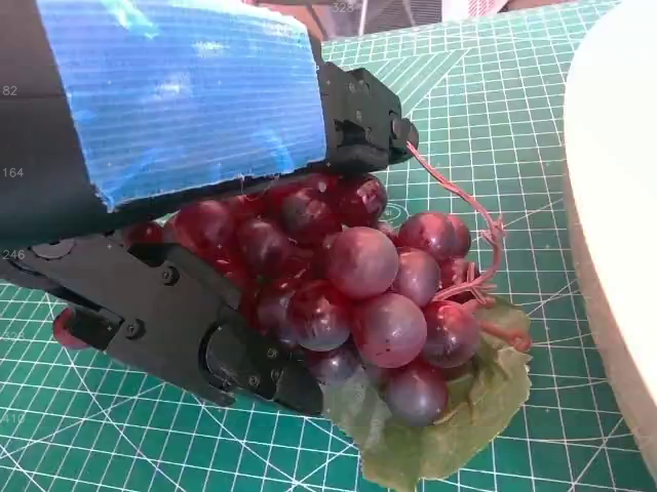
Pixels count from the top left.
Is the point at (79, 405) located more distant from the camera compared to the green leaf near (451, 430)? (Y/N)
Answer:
Y
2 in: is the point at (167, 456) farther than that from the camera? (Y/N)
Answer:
Y
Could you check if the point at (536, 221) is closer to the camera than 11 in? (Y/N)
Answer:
Y
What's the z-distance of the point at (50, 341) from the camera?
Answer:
7.3 in
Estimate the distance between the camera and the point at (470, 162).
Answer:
7.6 in
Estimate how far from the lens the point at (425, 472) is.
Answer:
4.4 in
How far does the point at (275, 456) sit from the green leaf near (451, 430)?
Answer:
2.2 in
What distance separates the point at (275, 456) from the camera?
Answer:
5.1 in
